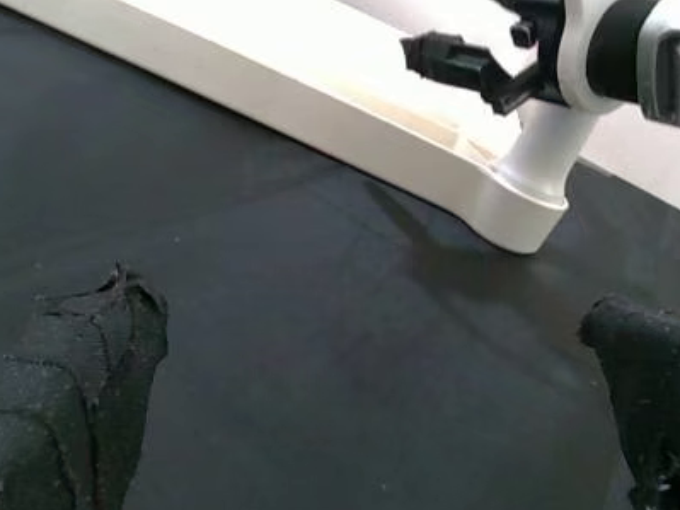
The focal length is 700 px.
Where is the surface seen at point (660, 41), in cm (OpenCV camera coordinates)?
(13.8, -9.2, 29.8)

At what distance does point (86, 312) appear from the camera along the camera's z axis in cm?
8.3

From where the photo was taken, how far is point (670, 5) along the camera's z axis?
0.988 ft

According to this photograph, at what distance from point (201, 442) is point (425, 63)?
0.999 feet

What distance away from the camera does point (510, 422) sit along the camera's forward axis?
293 mm

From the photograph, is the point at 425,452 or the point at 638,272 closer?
the point at 425,452

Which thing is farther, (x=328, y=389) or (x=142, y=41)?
(x=142, y=41)

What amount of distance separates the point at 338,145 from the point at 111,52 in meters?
0.150

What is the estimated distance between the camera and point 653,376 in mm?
89

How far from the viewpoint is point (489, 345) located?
1.107 ft

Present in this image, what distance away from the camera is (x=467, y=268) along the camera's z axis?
15.56 inches

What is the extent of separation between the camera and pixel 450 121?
52.0 cm

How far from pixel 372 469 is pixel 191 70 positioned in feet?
0.914

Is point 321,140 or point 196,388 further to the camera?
point 321,140

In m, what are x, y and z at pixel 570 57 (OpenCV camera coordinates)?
(0.112, -0.096, 0.335)

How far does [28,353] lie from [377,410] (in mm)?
202

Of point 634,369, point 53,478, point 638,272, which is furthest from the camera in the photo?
point 638,272

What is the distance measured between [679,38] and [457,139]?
20.8 cm

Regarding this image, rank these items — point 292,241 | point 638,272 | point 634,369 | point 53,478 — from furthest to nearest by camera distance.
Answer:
point 638,272, point 292,241, point 634,369, point 53,478

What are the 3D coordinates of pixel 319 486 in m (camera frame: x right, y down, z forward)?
(-0.006, 0.073, 0.223)

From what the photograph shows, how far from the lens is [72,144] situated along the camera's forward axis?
1.090 ft

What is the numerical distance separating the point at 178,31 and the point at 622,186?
0.465 m

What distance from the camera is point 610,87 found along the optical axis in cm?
33.2
